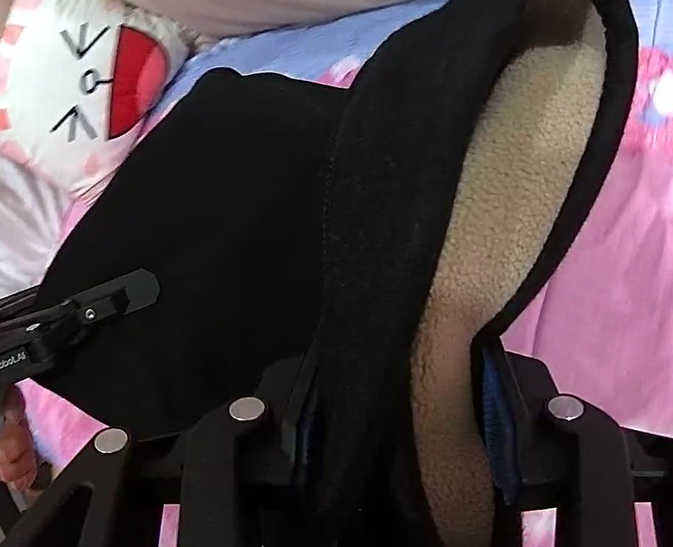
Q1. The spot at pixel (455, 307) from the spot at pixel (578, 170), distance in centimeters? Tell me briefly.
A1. Roughly 4.3 cm in a straight line.

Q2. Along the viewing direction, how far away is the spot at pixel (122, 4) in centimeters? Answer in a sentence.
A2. Its depth is about 60.2 cm.

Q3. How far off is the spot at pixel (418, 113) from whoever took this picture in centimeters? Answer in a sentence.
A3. The camera is 7.4 cm from the spot at pixel (418, 113).

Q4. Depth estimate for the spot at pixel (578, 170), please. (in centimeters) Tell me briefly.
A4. Depth: 9.3 cm.

